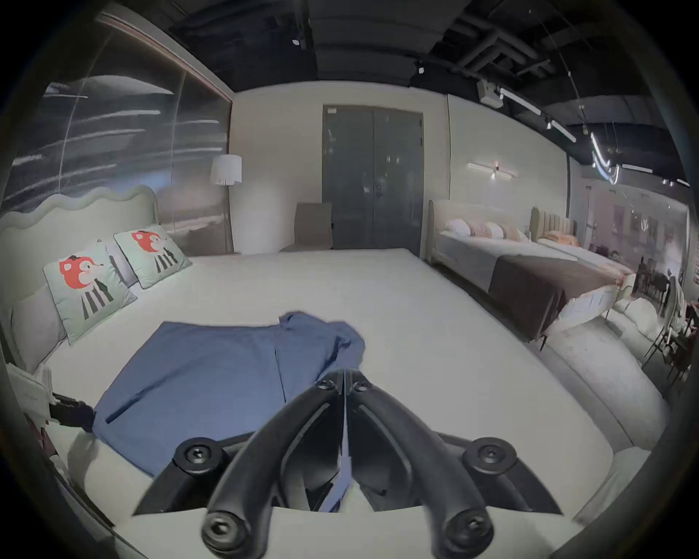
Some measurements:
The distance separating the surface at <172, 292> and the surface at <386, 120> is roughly 309.8 centimeters.
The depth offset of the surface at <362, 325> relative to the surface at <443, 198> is -223.0 centimeters.
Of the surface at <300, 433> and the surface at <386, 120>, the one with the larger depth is the surface at <386, 120>.
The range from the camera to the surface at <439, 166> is 258.2 centimeters.
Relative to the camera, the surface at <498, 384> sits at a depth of 30.6 centimeters.
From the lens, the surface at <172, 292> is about 70.0 centimeters away.
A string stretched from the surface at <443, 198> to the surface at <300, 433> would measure 331.1 centimeters.
